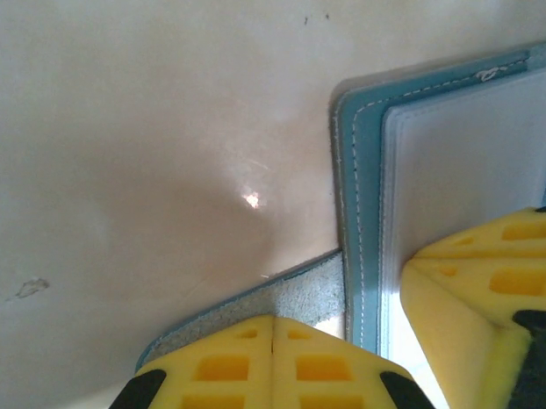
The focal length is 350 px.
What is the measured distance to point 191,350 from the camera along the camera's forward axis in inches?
2.83

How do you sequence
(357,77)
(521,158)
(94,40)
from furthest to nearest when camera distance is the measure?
(521,158) > (357,77) > (94,40)

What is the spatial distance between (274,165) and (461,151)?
0.050 metres

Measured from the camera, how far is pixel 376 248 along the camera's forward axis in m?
0.091

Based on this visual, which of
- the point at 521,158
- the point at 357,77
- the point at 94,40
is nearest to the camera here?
the point at 94,40

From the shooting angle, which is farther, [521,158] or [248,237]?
[521,158]

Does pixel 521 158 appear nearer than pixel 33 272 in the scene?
No

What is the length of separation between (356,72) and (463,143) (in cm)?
3.5

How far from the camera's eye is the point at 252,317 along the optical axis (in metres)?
0.089

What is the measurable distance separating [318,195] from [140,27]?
50 mm

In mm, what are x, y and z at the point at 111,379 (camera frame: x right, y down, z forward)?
(-38, 41, 80)

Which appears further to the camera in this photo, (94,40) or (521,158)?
(521,158)

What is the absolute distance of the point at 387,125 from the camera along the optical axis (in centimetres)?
7.6

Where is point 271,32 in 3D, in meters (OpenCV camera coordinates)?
(0.000, -0.032, 0.064)

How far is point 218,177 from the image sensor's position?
7.1 cm

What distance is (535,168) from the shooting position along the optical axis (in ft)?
0.350

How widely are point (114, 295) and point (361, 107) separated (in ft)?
0.216

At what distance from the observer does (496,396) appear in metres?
0.064

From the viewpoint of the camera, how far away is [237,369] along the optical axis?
73mm

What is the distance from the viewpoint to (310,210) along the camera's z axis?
8.4cm

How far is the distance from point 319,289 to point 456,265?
3.5 cm

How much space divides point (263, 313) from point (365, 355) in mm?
30

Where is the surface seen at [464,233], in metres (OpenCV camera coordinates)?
(0.053, 0.008, 0.096)
